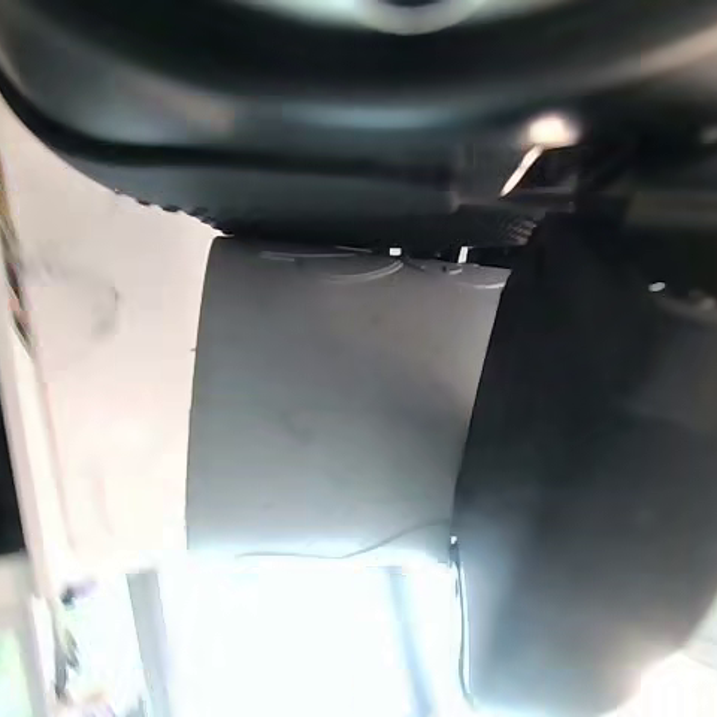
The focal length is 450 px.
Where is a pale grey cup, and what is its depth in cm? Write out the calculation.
Pixel: (324, 402)
Endpoints: (326, 557), (358, 256)
Size in pixels = √((358 − 326)² + (557 − 256)²) = 303 px
Physical size ≈ 5.2 cm
Distance from the camera = focal length × physical size / size in pixels = 450 × 5.2 / 303 = 7.7 cm
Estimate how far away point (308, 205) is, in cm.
6.4
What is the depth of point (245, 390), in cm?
7.5
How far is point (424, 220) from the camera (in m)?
0.065
